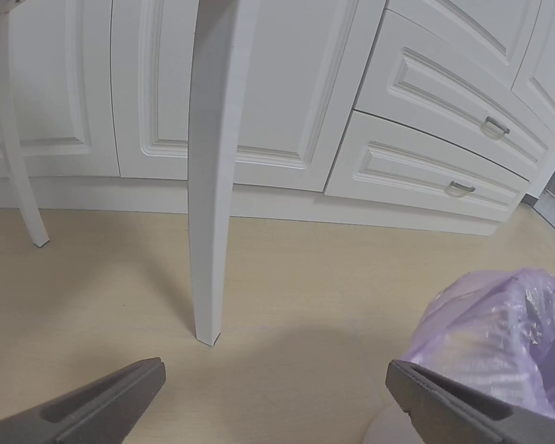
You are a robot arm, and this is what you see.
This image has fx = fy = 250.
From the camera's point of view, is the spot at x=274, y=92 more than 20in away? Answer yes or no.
no
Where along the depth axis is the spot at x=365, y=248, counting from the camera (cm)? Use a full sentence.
Looking through the camera, the spot at x=365, y=248 is about 53.9cm away.
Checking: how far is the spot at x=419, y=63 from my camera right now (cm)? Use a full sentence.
In this image, the depth of the spot at x=419, y=63 is roughly 36.9cm.
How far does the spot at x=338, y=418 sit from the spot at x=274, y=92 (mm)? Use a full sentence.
The spot at x=274, y=92 and the spot at x=338, y=418 are 479mm apart.
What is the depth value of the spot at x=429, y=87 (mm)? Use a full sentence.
Relative to the camera, the spot at x=429, y=87 sits at a depth of 398mm.
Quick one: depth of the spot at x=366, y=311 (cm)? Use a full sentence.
The spot at x=366, y=311 is at a depth of 39.4cm.
